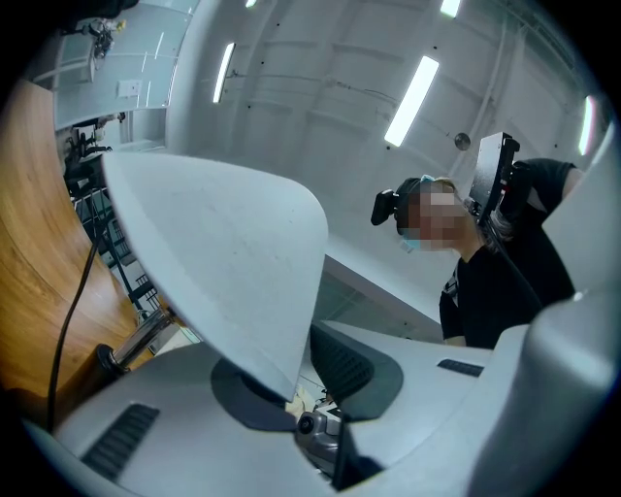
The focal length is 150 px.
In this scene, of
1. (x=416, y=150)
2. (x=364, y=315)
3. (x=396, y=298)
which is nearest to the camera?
(x=396, y=298)

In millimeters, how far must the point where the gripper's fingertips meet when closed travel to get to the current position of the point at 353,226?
2235

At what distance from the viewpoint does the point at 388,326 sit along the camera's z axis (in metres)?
3.108

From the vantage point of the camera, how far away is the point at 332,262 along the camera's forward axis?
147.0 cm

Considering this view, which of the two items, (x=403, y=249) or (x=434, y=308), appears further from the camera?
(x=403, y=249)

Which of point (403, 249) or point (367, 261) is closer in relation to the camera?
point (367, 261)

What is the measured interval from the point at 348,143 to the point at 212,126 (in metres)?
3.271

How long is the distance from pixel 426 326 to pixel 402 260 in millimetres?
965

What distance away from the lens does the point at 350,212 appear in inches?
97.45

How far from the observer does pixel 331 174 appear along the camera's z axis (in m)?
2.390

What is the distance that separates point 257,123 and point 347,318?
4996mm

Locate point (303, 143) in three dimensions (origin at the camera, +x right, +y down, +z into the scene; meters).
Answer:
(-0.112, -1.915, 2.324)

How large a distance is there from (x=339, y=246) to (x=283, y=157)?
84.03 inches

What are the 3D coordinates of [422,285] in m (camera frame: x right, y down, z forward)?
(1.563, 0.519, 1.696)

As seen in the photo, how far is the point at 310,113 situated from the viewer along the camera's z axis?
2003mm

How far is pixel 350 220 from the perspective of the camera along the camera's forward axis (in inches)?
90.13

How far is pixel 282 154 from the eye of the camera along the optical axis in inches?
101.13

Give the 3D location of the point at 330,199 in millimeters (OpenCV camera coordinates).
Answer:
(384, -897, 2588)

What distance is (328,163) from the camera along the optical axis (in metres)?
2.326

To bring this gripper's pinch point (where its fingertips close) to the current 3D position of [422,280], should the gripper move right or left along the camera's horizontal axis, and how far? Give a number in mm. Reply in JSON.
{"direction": "right", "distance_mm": 1618}

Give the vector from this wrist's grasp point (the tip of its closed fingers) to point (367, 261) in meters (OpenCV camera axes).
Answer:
(0.694, 0.108, 1.591)

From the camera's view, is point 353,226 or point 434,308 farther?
point 353,226

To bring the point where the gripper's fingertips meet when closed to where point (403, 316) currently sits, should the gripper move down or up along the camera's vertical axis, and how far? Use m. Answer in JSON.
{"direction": "down", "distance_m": 0.731}

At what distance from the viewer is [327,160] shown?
231.1 cm

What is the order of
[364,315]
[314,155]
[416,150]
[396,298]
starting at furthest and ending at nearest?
[364,315] > [314,155] > [416,150] > [396,298]

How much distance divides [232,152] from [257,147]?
78.1 cm

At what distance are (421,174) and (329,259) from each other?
6.215 feet
